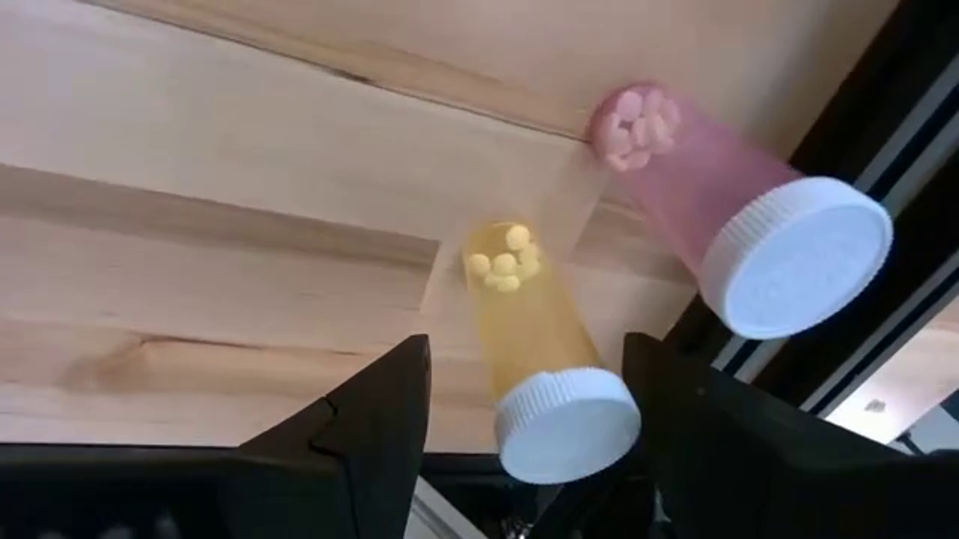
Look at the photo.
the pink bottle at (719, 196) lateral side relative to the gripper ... right
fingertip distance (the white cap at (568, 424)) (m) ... 0.030
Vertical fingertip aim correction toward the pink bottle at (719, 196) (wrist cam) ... up
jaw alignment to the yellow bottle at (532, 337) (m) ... 0.002 left, 0.011 up
